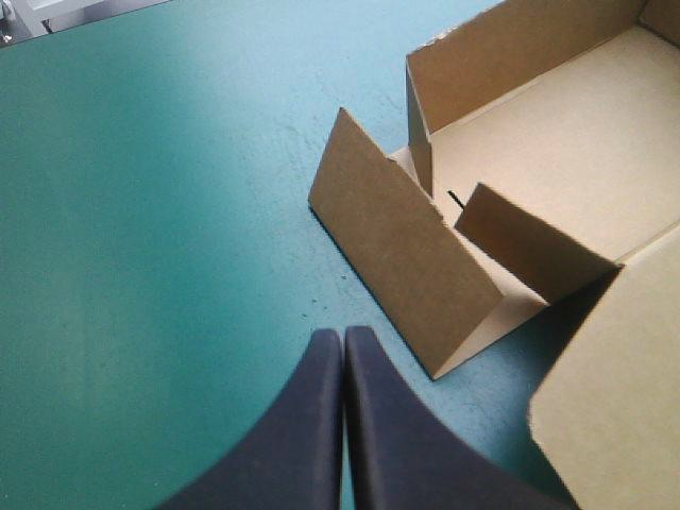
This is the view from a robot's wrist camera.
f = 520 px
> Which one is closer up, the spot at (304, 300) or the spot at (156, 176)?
The spot at (304, 300)
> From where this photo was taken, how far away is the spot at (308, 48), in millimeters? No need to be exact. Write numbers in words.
Five hundred forty-nine millimetres
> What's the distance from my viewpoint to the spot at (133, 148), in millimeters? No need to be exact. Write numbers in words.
Four hundred ninety-seven millimetres
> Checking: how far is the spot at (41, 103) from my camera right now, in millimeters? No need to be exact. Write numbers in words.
Five hundred forty-one millimetres
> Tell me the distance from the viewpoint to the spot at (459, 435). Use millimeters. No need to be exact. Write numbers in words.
Three hundred forty millimetres
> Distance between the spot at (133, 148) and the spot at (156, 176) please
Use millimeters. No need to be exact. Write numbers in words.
Forty-six millimetres
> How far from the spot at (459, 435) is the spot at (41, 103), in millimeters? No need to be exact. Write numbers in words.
Five hundred two millimetres
